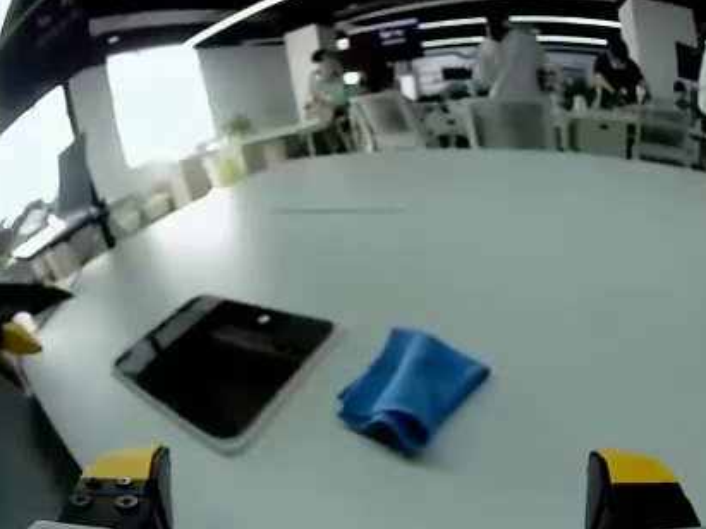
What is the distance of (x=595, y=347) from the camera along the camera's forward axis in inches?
9.85

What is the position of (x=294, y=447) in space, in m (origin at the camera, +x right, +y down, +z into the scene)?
(-0.041, 0.125, 0.225)

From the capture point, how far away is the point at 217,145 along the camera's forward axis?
4262 mm

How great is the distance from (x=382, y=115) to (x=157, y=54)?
4.359m

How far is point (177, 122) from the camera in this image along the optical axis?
15.343 feet

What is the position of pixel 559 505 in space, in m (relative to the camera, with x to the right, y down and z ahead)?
(0.117, 0.134, 0.147)

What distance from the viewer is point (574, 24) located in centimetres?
434.5

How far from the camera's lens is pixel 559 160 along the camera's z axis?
82.7 cm

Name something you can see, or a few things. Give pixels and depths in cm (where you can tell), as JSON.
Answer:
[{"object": "cloth", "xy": [409, 387], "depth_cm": 22.1}, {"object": "mirror", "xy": [224, 361]}]

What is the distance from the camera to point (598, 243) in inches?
16.01

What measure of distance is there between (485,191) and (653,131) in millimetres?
2506

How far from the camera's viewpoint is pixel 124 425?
10.16 inches

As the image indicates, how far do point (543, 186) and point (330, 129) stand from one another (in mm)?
3948

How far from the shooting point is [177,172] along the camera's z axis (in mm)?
4469

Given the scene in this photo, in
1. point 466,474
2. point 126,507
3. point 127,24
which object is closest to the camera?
point 126,507

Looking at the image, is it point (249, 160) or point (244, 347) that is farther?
point (249, 160)

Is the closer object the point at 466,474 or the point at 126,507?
the point at 126,507

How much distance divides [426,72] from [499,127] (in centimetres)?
519.9
